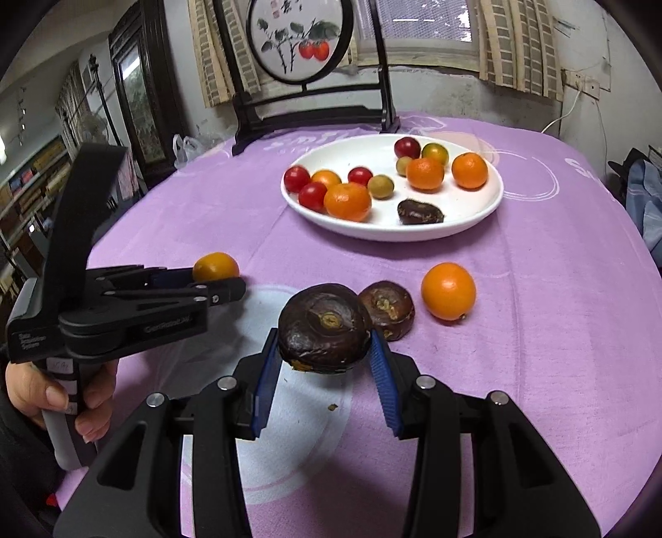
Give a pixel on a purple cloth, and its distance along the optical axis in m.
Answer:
[538, 331], 0.133 m

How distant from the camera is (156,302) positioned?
10.1 cm

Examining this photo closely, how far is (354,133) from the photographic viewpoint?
448mm

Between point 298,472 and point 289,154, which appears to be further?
point 289,154

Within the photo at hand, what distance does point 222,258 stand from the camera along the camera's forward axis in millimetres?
197

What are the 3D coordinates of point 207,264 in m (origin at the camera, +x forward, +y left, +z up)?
(0.189, 0.098, 0.005)

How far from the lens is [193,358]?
17.2 centimetres

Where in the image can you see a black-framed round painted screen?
(306, 42)

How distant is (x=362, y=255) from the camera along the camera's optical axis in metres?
0.22

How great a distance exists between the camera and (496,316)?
15.4 centimetres

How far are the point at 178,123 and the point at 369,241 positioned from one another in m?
1.64

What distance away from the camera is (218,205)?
1.097ft

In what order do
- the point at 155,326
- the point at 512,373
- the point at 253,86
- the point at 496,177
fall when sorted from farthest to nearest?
the point at 253,86
the point at 496,177
the point at 512,373
the point at 155,326

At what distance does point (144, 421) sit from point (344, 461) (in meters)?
0.11

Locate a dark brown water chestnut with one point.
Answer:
(325, 327)

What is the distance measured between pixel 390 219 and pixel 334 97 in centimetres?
102.8

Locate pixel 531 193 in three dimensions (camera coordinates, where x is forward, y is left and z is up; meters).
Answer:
(0.233, -0.255, 0.097)

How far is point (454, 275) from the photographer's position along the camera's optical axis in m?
0.15

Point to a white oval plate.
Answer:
[488, 195]

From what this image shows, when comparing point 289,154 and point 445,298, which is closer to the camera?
point 445,298

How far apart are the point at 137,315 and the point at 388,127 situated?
0.46 m

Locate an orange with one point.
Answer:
(448,291)
